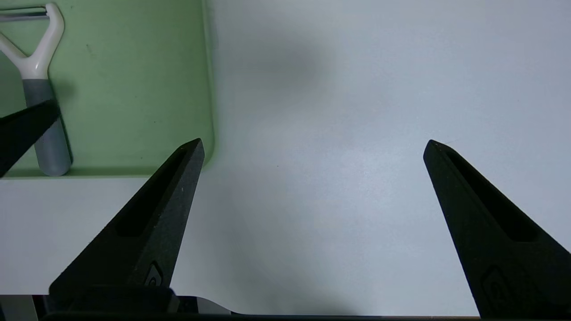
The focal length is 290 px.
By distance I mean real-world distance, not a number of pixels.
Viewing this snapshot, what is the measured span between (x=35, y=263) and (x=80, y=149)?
14.0cm

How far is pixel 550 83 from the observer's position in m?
0.248

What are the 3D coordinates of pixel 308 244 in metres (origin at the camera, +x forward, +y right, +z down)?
(0.289, 0.020, 0.080)

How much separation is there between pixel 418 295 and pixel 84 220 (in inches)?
13.68

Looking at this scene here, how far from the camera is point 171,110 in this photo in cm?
26.1

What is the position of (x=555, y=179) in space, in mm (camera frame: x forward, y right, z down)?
(266, 247, 14)

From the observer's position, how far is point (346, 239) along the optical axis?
0.286 metres

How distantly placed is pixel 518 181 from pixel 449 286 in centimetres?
12.2

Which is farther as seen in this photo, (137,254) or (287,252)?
(287,252)

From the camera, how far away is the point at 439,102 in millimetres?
255

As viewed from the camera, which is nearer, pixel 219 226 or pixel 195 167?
pixel 195 167

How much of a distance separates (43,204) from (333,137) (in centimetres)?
29.0

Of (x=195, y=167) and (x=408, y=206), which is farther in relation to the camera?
(x=408, y=206)

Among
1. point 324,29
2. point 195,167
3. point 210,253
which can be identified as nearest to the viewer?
point 195,167

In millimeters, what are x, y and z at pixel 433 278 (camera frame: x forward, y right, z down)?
(293, 148, 116)

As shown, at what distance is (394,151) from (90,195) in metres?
0.294

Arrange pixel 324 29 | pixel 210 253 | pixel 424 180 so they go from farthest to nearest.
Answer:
pixel 210 253
pixel 424 180
pixel 324 29

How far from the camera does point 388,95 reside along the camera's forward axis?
0.837 feet

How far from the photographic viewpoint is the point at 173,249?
0.093m

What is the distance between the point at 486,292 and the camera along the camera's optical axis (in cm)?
8.4

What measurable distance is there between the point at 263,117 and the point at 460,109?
0.572ft

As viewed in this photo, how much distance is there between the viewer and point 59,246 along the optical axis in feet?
0.969

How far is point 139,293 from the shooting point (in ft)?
0.202
